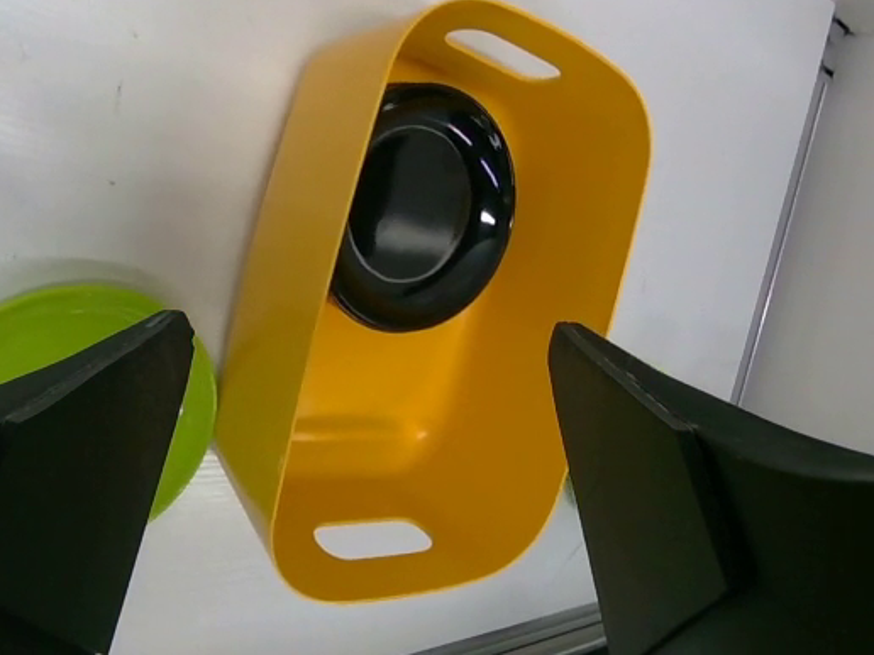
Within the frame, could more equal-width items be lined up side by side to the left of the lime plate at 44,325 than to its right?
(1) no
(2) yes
1

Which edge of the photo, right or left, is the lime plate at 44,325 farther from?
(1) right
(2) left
1

